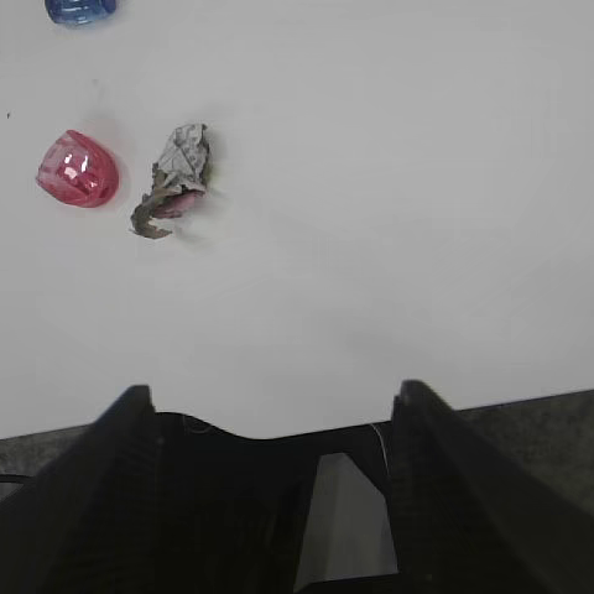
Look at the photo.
- the paper seen at (178, 172) approach-axis distance ahead of gripper: 0.226 m
- lateral correction for the paper seen at (178, 172): left
